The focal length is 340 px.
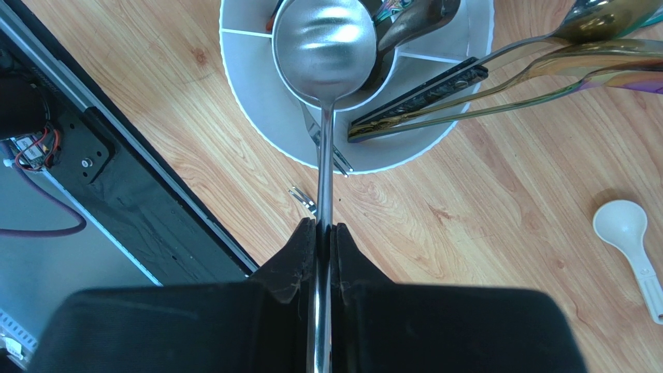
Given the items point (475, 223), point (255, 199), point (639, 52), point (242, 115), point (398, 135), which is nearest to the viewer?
point (639, 52)

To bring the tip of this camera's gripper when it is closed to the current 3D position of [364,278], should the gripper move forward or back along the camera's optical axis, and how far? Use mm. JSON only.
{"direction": "back", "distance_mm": 67}

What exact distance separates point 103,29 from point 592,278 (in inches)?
20.01

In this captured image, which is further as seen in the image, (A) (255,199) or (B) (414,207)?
(A) (255,199)

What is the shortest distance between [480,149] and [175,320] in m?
0.282

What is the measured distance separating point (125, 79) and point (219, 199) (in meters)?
0.154

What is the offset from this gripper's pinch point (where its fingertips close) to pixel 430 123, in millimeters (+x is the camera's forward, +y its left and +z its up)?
(41, -59, 53)

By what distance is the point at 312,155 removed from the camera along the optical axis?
216mm

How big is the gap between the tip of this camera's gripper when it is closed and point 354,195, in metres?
0.172

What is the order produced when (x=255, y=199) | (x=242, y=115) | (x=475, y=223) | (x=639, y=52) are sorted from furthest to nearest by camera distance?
(x=255, y=199) > (x=242, y=115) > (x=475, y=223) > (x=639, y=52)

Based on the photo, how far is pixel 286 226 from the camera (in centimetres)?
35.4

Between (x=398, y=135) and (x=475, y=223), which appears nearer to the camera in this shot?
(x=398, y=135)

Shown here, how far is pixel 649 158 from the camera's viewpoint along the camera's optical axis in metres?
0.244

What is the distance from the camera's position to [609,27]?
0.376 feet

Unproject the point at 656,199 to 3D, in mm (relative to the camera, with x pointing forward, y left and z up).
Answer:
(253, -252, -11)

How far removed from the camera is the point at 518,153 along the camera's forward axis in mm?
266

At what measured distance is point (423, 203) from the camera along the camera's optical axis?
30.4 centimetres

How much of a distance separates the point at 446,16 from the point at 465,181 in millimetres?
171

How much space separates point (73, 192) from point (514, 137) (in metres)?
0.491

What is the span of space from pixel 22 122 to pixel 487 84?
44.3cm

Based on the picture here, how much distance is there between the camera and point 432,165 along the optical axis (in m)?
0.289

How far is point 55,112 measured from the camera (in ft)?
1.187

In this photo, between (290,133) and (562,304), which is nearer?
(290,133)

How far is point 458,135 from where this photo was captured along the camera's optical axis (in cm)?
27.3

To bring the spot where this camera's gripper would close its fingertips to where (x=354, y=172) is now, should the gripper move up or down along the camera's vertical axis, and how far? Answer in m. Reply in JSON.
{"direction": "up", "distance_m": 0.025}

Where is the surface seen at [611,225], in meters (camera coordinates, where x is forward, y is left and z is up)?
(0.258, -0.222, -0.031)

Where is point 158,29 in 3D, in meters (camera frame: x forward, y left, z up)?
(0.307, 0.157, 0.145)
